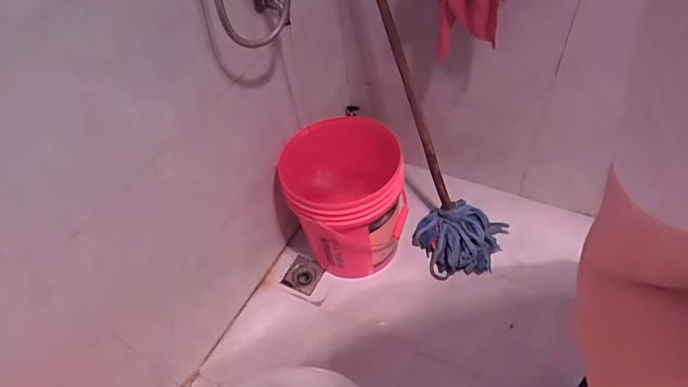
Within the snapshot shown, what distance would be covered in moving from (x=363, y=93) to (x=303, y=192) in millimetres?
391

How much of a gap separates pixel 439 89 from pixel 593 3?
400 millimetres

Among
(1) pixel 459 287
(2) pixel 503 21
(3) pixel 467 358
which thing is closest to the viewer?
(2) pixel 503 21

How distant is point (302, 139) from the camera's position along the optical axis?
1.144m

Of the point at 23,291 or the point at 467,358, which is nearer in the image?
the point at 23,291

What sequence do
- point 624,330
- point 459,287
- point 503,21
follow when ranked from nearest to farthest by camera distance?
point 624,330, point 503,21, point 459,287

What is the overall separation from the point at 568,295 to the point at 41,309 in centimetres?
111.6

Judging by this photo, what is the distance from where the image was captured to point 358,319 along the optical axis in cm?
115.8

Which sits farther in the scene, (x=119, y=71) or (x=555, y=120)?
(x=555, y=120)

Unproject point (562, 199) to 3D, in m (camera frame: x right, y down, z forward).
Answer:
(0.615, 0.017, 1.249)

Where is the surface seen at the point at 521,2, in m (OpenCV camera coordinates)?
(0.359, -0.387, 0.901)

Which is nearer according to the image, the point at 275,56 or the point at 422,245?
the point at 275,56

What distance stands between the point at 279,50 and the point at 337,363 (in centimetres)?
74.6

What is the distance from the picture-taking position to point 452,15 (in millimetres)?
968

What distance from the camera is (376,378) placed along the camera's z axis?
1047 millimetres

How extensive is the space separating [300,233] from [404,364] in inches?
19.10

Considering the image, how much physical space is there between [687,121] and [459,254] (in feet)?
3.305

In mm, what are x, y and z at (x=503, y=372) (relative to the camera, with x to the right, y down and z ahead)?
(373, 417, 1035)

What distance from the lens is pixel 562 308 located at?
1.086 m

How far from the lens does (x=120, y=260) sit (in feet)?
2.623

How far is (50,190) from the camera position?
0.656 metres

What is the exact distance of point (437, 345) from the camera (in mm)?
1089

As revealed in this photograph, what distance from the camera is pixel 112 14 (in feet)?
2.294
